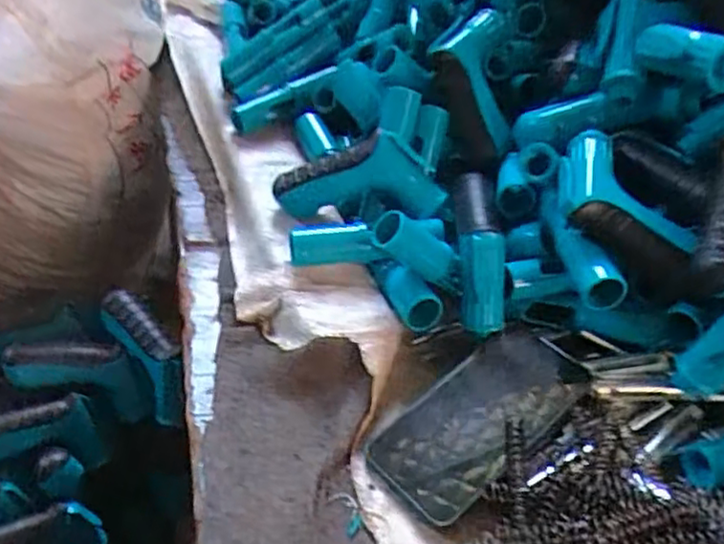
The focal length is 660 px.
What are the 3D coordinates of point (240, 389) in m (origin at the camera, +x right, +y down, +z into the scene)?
(-0.086, 0.083, 0.467)

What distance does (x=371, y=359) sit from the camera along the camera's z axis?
18.52 inches

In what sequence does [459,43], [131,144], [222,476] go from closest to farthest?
[222,476], [459,43], [131,144]

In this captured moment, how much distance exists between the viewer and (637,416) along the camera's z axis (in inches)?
18.03

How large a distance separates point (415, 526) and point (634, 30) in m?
0.379

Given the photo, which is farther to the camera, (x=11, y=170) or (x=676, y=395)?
(x=11, y=170)

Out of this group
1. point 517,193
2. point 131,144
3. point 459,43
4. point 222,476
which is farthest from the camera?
point 131,144

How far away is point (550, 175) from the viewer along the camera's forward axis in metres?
0.498

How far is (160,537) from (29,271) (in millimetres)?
430

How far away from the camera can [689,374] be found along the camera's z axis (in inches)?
17.17

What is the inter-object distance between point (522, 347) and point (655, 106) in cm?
21.1

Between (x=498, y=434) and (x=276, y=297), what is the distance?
0.186 m

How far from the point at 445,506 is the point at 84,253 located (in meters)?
0.655

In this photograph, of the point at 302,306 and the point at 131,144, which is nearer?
the point at 302,306

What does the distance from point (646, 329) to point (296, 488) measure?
0.272 meters

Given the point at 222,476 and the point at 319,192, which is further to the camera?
the point at 319,192

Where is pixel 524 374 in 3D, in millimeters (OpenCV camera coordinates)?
(115, 72, 470)

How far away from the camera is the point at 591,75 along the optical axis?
1.754 feet

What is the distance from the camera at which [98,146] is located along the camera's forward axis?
0.760m

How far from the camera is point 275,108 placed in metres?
0.687

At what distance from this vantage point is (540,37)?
0.620 m

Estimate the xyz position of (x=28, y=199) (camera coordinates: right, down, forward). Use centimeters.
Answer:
(-42.2, -9.1, 83.5)

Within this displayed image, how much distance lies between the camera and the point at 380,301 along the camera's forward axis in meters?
0.500
